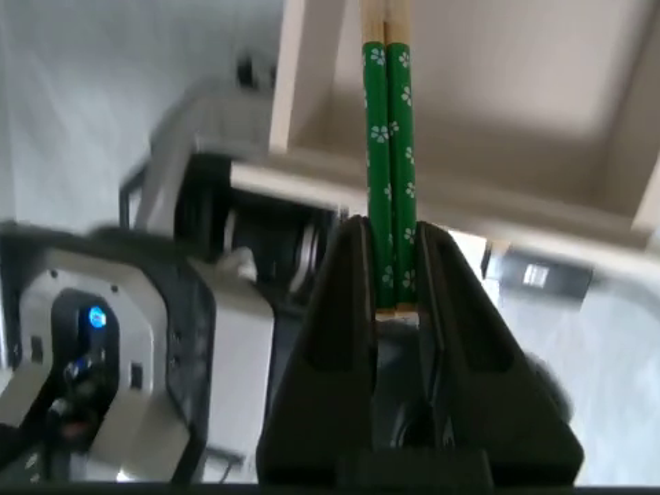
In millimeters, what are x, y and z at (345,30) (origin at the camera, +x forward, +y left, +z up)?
(519, -19, 251)

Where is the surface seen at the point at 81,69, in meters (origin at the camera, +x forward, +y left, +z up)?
(1.043, 0.556, 0.401)

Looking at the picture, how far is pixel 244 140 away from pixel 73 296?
0.48 m

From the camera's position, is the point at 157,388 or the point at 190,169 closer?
the point at 157,388

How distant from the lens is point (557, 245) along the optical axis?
0.35 metres

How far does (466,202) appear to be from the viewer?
395 millimetres

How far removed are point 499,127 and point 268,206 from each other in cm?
41.7

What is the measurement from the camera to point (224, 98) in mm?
756

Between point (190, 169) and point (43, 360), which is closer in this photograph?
point (43, 360)

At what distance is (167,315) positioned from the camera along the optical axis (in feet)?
1.07

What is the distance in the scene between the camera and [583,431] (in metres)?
1.03

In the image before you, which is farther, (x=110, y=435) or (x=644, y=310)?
(x=644, y=310)

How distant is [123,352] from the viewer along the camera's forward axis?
1.083 ft

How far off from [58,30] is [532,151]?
1044 millimetres

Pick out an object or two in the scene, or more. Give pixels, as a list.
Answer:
- chopsticks (385, 112)

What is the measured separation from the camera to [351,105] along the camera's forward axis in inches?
21.36

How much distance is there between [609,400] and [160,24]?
1.27m

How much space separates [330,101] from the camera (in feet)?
1.79
